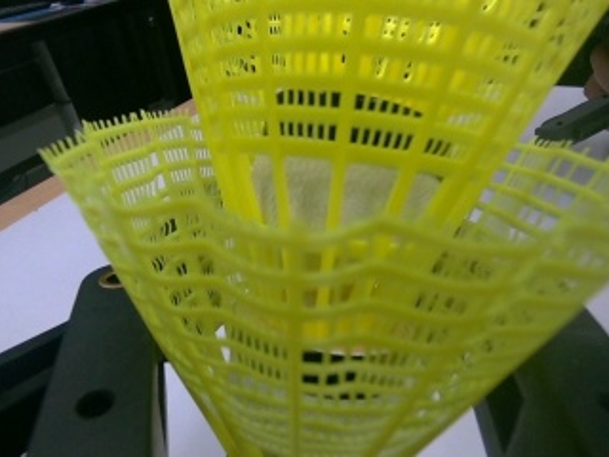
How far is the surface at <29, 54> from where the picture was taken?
Approx. 1.477m

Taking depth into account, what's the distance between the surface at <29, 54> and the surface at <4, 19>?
Approx. 0.338m

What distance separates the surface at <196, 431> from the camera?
Approx. 0.193m

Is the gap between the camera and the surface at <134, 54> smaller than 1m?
No

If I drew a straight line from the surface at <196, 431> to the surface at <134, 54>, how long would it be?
Approx. 2.360m

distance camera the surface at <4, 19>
Approx. 1.169m

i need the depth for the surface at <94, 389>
Approx. 0.058m

